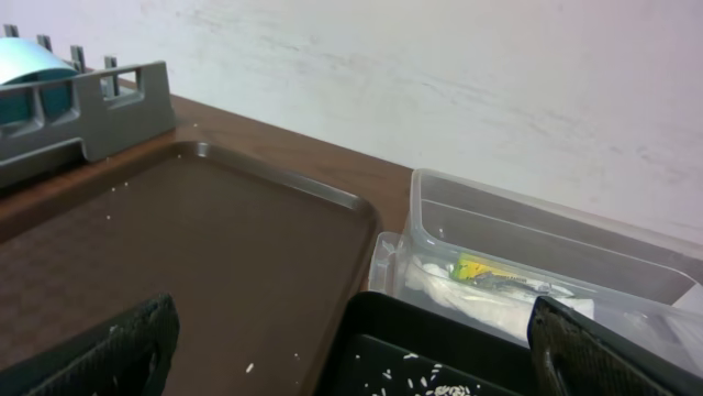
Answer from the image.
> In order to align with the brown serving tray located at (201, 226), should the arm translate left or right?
Left
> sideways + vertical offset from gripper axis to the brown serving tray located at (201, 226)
Left: 6.0 inches, down: 4.2 inches
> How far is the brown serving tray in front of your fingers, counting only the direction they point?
About 9.7 inches
